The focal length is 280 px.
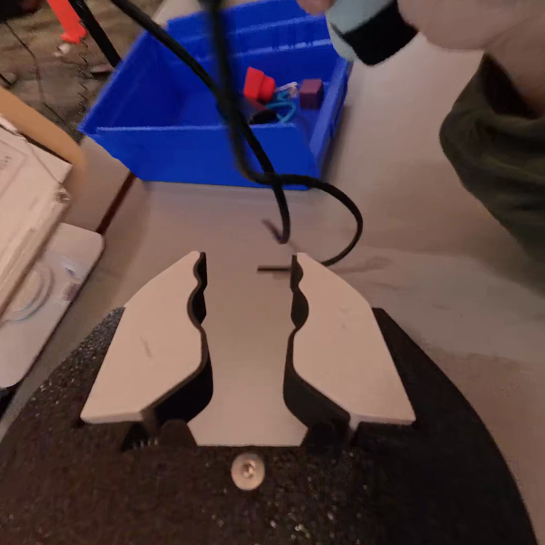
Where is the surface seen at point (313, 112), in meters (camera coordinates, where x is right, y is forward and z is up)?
(0.053, 0.393, 0.218)

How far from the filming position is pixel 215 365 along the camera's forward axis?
0.28m

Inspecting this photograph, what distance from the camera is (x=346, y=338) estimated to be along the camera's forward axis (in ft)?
0.27

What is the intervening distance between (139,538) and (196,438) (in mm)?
249

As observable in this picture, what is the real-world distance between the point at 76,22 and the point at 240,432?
11.822 ft

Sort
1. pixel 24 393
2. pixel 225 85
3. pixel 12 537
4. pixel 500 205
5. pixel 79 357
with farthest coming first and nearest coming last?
pixel 24 393, pixel 500 205, pixel 225 85, pixel 79 357, pixel 12 537

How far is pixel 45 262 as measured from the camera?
387mm

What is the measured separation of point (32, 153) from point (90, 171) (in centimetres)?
20.7

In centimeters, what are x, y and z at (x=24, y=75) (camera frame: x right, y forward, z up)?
(-233.9, 248.0, 184.5)

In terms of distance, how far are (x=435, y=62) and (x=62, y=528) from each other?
0.51 meters

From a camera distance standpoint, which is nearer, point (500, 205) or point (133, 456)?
point (133, 456)

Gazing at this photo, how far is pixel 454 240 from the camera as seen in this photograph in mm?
281

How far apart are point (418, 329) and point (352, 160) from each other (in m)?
0.21

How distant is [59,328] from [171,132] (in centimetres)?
28.3

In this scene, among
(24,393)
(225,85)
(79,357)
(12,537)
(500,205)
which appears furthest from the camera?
(24,393)

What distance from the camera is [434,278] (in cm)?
27.0

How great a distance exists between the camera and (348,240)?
11.98 inches

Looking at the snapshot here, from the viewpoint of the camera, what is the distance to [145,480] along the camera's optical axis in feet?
0.15

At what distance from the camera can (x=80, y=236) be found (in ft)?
1.30

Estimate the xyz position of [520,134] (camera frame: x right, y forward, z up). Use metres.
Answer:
(0.100, 0.124, 0.056)

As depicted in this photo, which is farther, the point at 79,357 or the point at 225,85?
the point at 225,85

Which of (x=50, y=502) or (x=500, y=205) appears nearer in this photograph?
(x=50, y=502)

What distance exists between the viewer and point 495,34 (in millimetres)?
103
